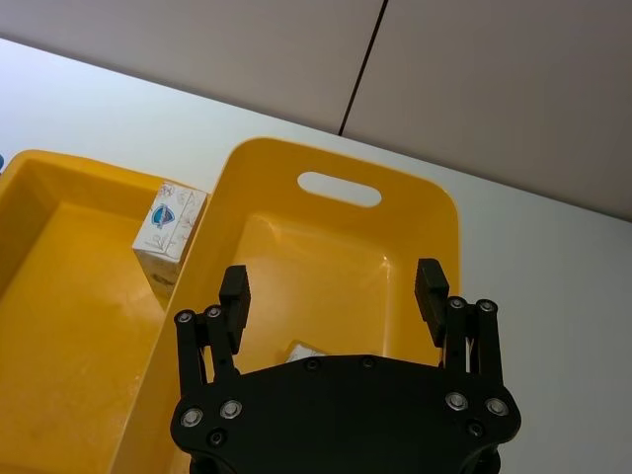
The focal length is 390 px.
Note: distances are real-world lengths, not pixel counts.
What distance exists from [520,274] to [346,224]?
22.9 centimetres

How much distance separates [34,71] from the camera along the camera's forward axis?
1.450ft

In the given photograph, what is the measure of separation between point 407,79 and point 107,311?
0.372 m

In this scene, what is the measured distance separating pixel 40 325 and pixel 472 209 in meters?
0.471

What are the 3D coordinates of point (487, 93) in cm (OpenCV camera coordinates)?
(17.7, -14.9, 40.2)

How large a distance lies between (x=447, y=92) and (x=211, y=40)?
0.260 metres

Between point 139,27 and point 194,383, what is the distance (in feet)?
1.415

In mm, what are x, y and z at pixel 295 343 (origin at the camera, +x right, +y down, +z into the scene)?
(-21, 102, 369)

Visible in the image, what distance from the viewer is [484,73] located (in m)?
0.383

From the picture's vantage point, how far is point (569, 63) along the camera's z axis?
352 mm

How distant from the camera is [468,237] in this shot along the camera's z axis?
0.467 meters

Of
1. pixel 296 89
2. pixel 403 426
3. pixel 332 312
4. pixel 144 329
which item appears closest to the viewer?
pixel 403 426

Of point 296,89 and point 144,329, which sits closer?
point 144,329

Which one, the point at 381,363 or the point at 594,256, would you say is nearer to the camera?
the point at 381,363

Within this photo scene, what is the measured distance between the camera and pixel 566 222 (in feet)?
1.687

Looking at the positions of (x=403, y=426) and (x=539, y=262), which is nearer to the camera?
(x=403, y=426)

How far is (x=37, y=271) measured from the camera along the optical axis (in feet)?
1.132

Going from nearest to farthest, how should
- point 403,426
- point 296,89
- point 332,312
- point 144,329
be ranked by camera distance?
point 403,426 → point 144,329 → point 332,312 → point 296,89

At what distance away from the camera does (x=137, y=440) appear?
0.749 ft

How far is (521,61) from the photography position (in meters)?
0.363

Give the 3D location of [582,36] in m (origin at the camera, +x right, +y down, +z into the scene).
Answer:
(0.227, -0.172, 0.330)

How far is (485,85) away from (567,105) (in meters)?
0.085

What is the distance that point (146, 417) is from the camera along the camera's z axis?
235 mm
